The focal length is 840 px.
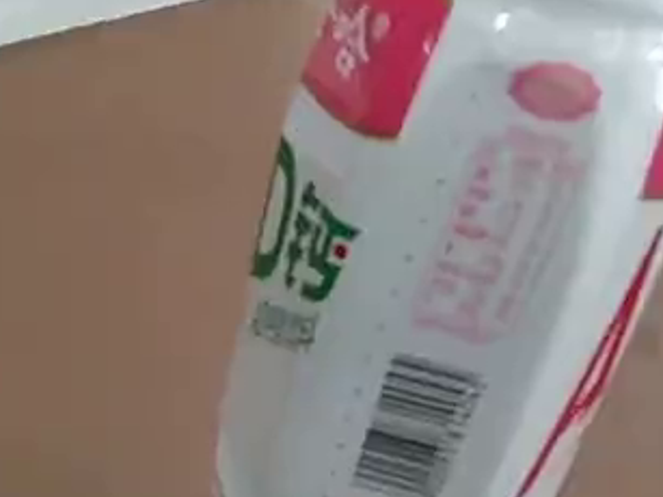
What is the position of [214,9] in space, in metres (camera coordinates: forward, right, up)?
(0.613, -0.085, 0.174)

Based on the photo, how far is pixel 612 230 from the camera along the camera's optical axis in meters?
0.111

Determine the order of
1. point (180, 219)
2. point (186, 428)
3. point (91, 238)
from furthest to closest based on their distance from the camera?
point (180, 219) → point (91, 238) → point (186, 428)

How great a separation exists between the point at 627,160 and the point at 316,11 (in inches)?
22.96

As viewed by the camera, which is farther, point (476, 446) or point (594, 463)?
point (594, 463)

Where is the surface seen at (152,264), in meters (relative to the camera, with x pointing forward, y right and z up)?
(0.315, -0.068, -0.006)

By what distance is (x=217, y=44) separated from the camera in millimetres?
548

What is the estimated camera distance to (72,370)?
257 mm

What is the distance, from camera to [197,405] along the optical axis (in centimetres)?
25.5

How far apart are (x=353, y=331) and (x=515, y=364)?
0.077 ft

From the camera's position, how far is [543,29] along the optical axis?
10.2cm

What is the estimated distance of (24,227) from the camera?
0.319 meters

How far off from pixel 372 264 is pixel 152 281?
20.4 cm

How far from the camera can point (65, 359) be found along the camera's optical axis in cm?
26.0

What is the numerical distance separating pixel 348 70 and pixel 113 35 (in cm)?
44.4

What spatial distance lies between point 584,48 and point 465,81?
15mm

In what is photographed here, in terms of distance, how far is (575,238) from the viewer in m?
0.109

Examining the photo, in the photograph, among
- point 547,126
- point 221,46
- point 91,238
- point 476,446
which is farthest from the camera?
point 221,46

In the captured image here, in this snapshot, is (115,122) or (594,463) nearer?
(594,463)

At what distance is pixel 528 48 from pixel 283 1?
1.946ft

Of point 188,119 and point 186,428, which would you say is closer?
point 186,428

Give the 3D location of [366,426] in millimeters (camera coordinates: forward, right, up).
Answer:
(126, 5, -27)

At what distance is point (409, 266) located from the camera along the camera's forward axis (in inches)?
4.50
